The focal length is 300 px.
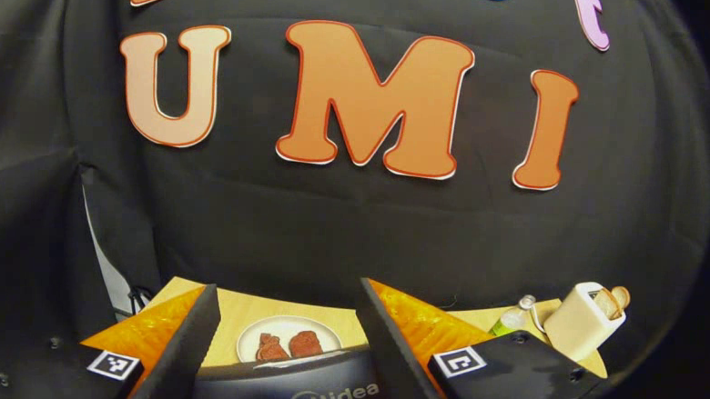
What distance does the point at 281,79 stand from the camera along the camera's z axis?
49.0cm

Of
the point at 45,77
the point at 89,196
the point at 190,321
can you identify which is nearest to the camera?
the point at 190,321

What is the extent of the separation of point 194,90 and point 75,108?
423 millimetres

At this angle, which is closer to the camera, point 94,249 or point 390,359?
point 390,359

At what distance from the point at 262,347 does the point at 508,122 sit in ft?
2.254

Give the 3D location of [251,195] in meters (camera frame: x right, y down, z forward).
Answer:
(-0.221, -0.007, 0.597)

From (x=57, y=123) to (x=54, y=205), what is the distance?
267 millimetres

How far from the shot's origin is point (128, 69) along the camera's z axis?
48.1 centimetres

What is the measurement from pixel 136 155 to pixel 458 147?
2.672 feet

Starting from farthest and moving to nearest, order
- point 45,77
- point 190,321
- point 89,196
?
point 89,196 → point 45,77 → point 190,321

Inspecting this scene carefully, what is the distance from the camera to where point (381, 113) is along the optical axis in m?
0.512

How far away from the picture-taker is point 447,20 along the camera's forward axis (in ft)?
1.463

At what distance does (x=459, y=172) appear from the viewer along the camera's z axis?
1.865ft

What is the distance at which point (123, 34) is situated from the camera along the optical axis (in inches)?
17.28

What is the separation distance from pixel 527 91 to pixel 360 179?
1.404ft

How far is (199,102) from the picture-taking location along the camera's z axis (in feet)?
1.688

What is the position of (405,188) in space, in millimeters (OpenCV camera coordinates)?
(102, -23, 578)

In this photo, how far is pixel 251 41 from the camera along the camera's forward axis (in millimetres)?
456

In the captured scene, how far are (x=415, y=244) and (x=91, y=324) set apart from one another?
44.04 inches

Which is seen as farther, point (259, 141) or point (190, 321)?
point (259, 141)

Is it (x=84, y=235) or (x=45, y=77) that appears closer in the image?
(x=45, y=77)

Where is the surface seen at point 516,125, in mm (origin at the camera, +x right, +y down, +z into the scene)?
(353, -158, 533)

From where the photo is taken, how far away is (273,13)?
0.433 m
